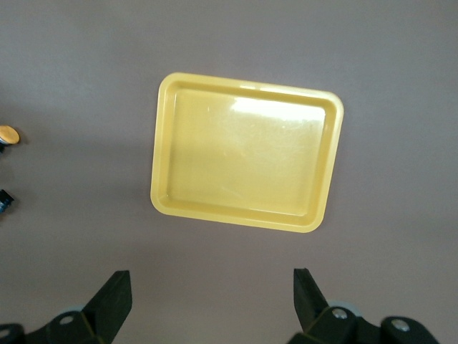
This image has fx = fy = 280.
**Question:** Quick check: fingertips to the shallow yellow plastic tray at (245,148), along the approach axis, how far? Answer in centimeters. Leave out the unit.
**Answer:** 37.7

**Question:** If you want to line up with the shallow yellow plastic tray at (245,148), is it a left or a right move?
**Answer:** right

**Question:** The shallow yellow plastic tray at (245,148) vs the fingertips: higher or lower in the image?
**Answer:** higher

